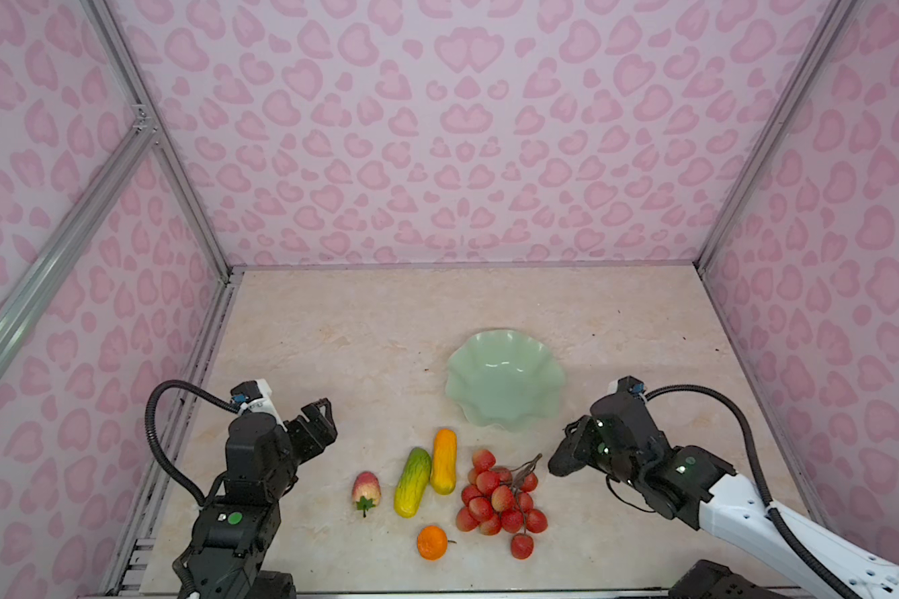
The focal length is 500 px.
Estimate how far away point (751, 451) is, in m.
0.585
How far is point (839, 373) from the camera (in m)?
0.879
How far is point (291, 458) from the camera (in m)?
0.694
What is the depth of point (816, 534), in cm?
48.4
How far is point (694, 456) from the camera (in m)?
0.594
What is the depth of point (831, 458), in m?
0.891
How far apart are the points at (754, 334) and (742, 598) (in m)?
0.665
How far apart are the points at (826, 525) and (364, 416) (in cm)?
85.9
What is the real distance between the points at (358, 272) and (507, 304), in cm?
37.3
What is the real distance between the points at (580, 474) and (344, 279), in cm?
70.0
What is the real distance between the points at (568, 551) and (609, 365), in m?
0.388
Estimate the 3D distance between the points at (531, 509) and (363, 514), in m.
0.281
